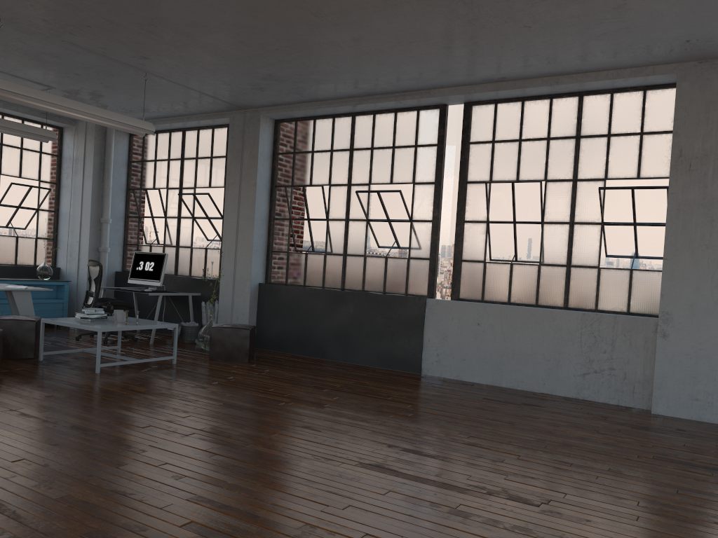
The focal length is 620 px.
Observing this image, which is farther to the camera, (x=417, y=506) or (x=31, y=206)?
(x=31, y=206)

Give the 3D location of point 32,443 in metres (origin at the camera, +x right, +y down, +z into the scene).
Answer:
(-1.96, 0.94, 3.72)

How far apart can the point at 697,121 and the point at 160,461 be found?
5.32 metres

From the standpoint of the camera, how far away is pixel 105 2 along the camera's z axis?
5.19 m

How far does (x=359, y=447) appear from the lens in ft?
13.4

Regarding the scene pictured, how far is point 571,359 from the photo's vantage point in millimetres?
6375

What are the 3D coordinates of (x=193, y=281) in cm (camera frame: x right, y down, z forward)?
(-244, -7, 919)

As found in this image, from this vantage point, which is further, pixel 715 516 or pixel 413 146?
pixel 413 146

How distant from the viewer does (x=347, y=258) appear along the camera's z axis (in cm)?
798

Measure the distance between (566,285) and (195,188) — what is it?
5674mm

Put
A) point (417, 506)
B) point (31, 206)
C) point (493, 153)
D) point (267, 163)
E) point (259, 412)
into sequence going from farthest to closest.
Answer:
point (31, 206)
point (267, 163)
point (493, 153)
point (259, 412)
point (417, 506)

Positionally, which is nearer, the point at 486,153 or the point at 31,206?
the point at 486,153

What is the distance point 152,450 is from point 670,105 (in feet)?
18.3

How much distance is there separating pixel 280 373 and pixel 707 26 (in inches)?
198

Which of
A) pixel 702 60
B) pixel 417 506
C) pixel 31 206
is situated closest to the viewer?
pixel 417 506

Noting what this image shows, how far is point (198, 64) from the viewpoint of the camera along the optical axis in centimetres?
668

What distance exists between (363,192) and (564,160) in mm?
2327

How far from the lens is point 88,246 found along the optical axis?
31.8 feet

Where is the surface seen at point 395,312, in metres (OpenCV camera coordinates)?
(0.43, 0.31, 7.43)

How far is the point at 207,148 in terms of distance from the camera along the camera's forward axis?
9.30 m

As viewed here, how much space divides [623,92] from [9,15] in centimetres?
588

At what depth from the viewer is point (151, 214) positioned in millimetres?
9880

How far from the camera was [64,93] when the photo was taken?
8254 millimetres
